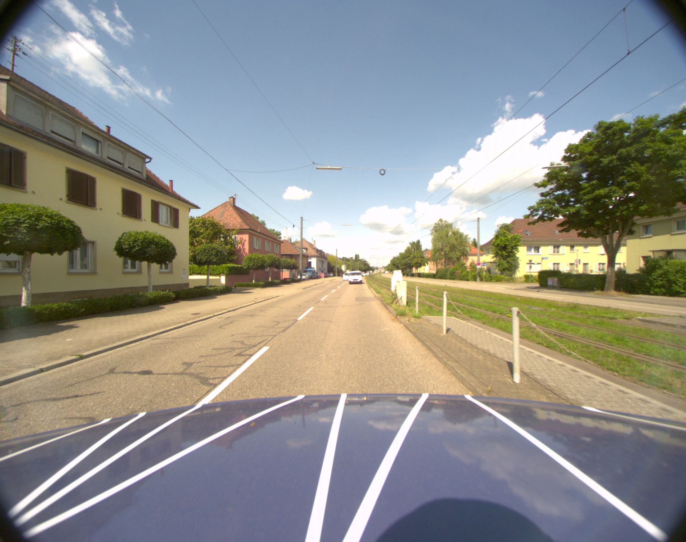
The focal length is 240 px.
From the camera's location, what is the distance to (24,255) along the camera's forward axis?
7.50 metres

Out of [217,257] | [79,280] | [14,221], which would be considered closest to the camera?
[14,221]

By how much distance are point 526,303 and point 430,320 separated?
8.89 m

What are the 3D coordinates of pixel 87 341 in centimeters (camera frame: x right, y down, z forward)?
(-648, 171, 608)

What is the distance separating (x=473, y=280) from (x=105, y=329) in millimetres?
47695

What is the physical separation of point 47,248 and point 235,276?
18343 millimetres

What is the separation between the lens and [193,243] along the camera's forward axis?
24.3 m

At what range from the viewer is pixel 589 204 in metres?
16.3

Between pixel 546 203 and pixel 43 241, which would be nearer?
pixel 43 241

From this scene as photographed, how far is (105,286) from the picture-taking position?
12.2 metres

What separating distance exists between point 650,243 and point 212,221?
40818mm

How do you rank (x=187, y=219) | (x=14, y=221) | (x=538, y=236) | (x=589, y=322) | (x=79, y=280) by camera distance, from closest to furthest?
(x=14, y=221)
(x=589, y=322)
(x=79, y=280)
(x=187, y=219)
(x=538, y=236)

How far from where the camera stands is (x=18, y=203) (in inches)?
354

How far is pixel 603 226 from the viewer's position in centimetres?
1708

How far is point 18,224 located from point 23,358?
4.53 metres

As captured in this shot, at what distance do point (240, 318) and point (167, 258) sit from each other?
6194 millimetres

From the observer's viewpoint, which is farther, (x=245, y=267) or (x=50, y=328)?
(x=245, y=267)

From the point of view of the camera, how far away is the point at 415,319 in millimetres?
7258

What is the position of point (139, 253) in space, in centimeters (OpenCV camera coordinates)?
(-944, -92, 1111)

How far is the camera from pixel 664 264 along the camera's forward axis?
52.8ft

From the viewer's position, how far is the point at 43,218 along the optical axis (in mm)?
7297

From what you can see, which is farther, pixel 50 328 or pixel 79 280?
pixel 79 280

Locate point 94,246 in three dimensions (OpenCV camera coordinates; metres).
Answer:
(-12.09, -1.33, 11.67)
